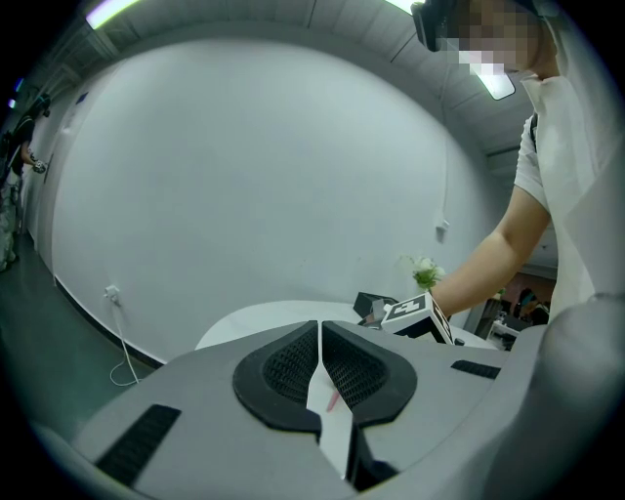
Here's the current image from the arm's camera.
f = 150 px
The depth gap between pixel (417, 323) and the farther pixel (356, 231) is 50.8 centimeters.
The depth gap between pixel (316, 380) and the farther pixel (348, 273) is 44.8 centimeters.
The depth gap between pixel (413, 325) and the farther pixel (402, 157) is 52.6 centimeters.
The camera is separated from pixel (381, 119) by 61.6 centimeters.
